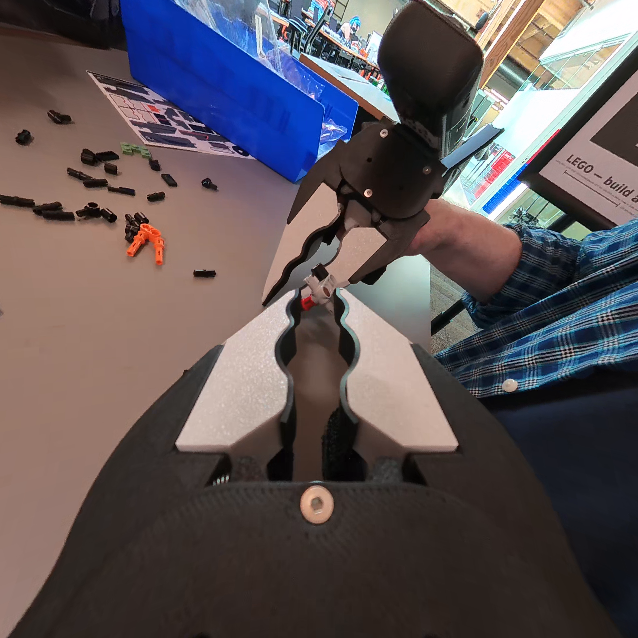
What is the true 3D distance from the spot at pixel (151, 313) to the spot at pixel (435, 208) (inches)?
Just about 9.7 in.
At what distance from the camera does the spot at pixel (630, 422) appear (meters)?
I'd estimate 0.145 m.
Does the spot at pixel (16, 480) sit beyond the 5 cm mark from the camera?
Yep.
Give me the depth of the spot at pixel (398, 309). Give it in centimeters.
That's 31.3 cm.
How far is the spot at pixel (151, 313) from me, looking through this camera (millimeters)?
Around 175 mm.
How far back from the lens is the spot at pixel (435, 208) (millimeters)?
The camera is 243 mm from the spot at pixel (435, 208).
